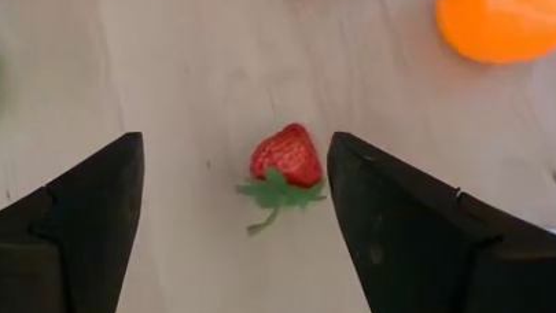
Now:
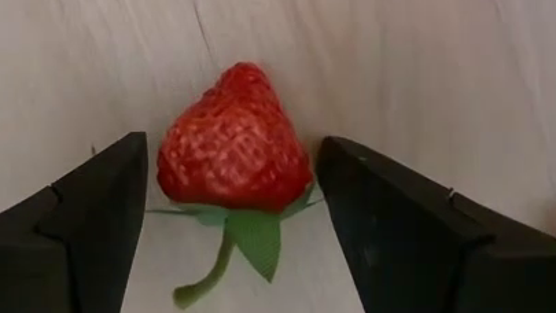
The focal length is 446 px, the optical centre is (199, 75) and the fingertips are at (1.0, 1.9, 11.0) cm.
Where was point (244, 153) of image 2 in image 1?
[296, 156]
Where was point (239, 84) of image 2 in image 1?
[294, 130]
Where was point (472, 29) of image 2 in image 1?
[410, 120]
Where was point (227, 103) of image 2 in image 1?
[289, 136]
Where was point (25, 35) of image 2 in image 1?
[179, 97]
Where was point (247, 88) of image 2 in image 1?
[298, 132]
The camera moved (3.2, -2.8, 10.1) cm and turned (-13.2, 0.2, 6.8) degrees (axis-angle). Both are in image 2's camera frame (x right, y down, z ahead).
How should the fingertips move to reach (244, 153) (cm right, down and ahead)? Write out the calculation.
Same point in image 1: (296, 156)
Lens distortion: small
Without the rotation = (296, 156) rotated by (13.2, -0.2, -6.8) degrees = (296, 41)
Disparity in y = 41 - 153 = -112 px
Pixels from centre = 41 - 75 = -34 px
Depth = (focal length * move down - pixels from centre * move ahead) / disparity = (446 * (-2.8) - (-34) * 10.1) / (-112) = (-1248.8 - (-343.4)) / (-112) = -905.4 / (-112) = 8.1 cm
Right of the camera = (x - centre x) * depth / focal length = (244 - 199) * 8.1 / 446 = 0.8 cm
Down from the camera = (y - centre y) * depth / focal length = (153 - 75) * 8.1 / 446 = 1.4 cm
From the fingertips = (right, down, depth) - fingertips = (0.8, 1.4, 8.1) - (1.0, 1.9, 11.0) = (-0.2, -0.5, -2.9) cm
Between the fingers? maybe
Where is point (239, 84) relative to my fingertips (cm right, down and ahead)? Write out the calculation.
Same point in image 1: (294, 130)
Lens distortion: small
Without the rotation = (294, 130) rotated by (13.2, -0.2, -6.8) degrees = (292, 15)
Disparity in y = 15 - 84 = -69 px
Pixels from centre = 15 - 75 = -60 px
Depth = (focal length * move down - pixels from centre * move ahead) / disparity = (446 * (-2.8) - (-60) * 10.1) / (-69) = (-1248.8 - (-606)) / (-69) = -642.8 / (-69) = 9.3 cm
Right of the camera = (x - centre x) * depth / focal length = (239 - 199) * 9.3 / 446 = 0.8 cm
Down from the camera = (y - centre y) * depth / focal length = (84 - 75) * 9.3 / 446 = 0.2 cm
From the fingertips = (right, down, depth) - fingertips = (0.8, 0.2, 9.3) - (1.0, 1.9, 11.0) = (-0.2, -1.7, -1.7) cm
Between the fingers? no
